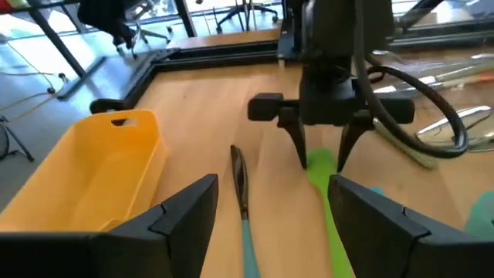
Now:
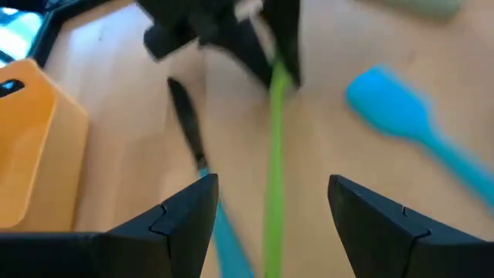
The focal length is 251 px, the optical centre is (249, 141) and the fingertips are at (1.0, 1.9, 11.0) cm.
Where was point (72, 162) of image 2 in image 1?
[152, 186]
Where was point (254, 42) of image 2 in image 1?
[300, 136]
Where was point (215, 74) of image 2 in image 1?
[268, 152]
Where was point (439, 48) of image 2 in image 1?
[419, 187]
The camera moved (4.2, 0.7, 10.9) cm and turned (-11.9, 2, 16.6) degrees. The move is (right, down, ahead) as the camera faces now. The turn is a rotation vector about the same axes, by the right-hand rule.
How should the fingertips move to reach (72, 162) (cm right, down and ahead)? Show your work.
Same point in image 1: (152, 186)
Lens distortion: small
Corrected for the turn = (152, 186) rotated by (11.9, -2, -16.6) degrees = (154, 161)
Shift in x = 154 − 72 = 82 px
Pixels from centre = 154 − 249 = -95 px
Depth = (focal length × move right − pixels from centre × move ahead) / shift = (251 × 4.2 − (-95) × 10.9) / 82 = (1054.2 − (-1035.5)) / 82 = 2089.7 / 82 = 25.5 cm
Right of the camera ≈ -18.3 cm
Down from the camera ≈ 2.2 cm
From the fingertips = (right, down, depth) − fingertips = (-18.3, 2.2, 25.5) − (1.0, 1.9, 11.0) = (-19.3, 0.3, 14.5) cm
Between the fingers? no
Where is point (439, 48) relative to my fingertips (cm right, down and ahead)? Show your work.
Same point in image 1: (419, 187)
Lens distortion: small
Corrected for the turn = (419, 187) rotated by (11.9, -2, -16.6) degrees = (406, 87)
Shift in y = 87 − 48 = 39 px
Pixels from centre = 87 − 141 = -54 px
Depth = (focal length × move down − pixels from centre × move ahead) / shift = (251 × 0.7 − (-54) × 10.9) / 39 = (175.7 − (-588.6)) / 39 = 764.3 / 39 = 19.6 cm
Right of the camera ≈ 15.1 cm
Down from the camera ≈ -7.4 cm
From the fingertips = (right, down, depth) − fingertips = (15.1, -7.4, 19.6) − (1.0, 1.9, 11.0) = (14.1, -9.3, 8.6) cm
Between the fingers? no
